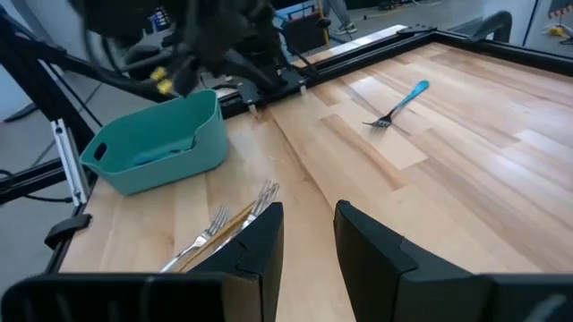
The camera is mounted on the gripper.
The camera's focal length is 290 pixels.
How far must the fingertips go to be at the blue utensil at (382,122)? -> 13.8 in
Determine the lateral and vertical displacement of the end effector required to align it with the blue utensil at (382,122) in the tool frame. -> right by 5.2 in, down by 1.5 in
